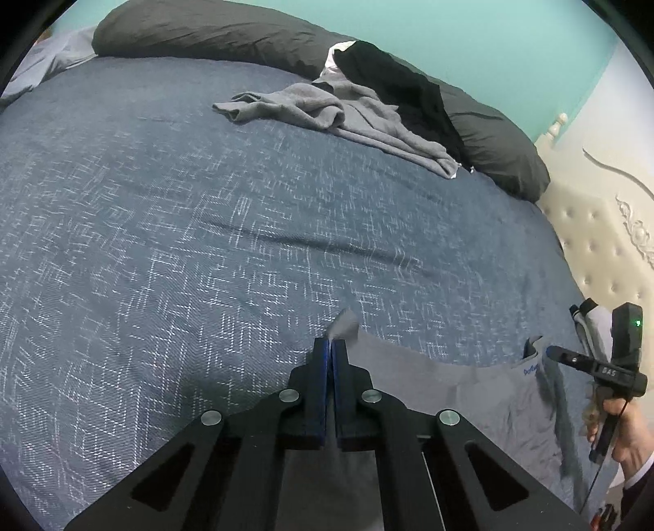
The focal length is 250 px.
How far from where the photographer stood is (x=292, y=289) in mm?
161

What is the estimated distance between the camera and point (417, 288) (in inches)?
8.54

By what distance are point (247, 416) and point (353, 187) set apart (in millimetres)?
257

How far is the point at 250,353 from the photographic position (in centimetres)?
12.7

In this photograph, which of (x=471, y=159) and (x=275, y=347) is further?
(x=471, y=159)

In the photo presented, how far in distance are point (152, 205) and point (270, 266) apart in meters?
0.103

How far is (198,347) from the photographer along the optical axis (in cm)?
11.5

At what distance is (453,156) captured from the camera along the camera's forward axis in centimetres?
57.4

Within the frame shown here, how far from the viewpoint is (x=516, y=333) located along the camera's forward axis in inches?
10.32

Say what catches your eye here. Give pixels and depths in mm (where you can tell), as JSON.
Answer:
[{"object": "rumpled grey sweatshirt", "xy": [327, 110], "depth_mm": 317}, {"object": "black garment", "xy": [392, 82], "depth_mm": 466}, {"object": "bed", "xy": [204, 228], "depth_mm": 158}, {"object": "light grey garment", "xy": [502, 404], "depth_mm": 173}, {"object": "dark pillows", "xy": [196, 29]}]

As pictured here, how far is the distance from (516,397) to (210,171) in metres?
0.369

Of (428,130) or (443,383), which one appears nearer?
(443,383)

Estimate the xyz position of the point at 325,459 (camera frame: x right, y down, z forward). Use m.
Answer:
(-0.002, 0.092, 0.104)

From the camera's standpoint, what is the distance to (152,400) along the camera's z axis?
0.089 m

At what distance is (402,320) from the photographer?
0.187 m

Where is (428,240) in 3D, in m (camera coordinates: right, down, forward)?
(0.118, -0.044, 0.279)

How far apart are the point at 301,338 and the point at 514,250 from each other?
0.526 meters

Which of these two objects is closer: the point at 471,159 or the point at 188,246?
the point at 188,246
